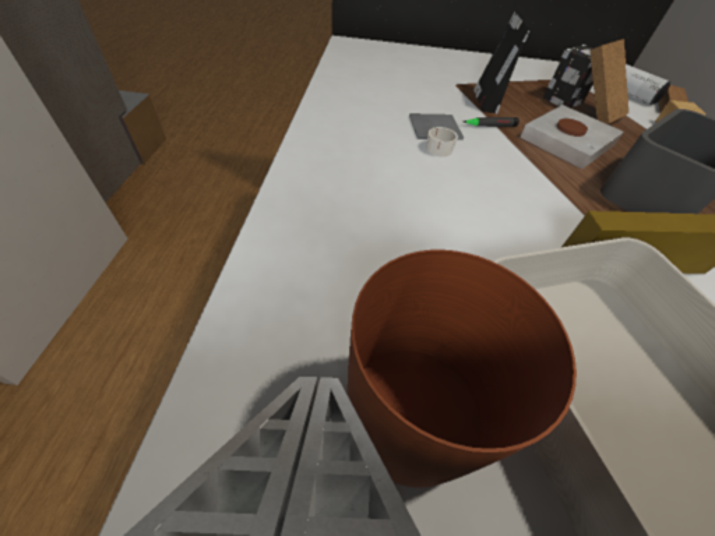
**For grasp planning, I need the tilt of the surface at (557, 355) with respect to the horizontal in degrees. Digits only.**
90

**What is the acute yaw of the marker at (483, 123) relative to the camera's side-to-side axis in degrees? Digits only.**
6

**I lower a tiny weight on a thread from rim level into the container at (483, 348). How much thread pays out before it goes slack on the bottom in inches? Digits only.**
6

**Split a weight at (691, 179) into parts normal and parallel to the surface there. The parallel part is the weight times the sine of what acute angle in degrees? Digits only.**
90

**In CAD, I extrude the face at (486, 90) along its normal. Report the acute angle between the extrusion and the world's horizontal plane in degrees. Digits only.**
11

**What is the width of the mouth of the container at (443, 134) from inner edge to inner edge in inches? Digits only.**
2

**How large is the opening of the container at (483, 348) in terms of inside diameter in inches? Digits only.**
5

